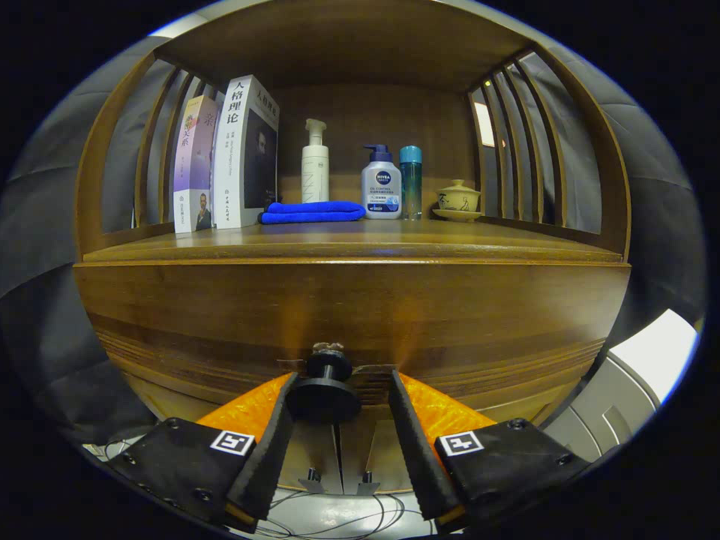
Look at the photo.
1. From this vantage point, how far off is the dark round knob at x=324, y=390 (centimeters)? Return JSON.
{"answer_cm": 10.6}
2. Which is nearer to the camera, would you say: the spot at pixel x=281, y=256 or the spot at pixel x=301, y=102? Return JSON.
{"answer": "spot at pixel x=281, y=256"}
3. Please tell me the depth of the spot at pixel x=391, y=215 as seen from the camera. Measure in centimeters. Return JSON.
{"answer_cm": 35.3}
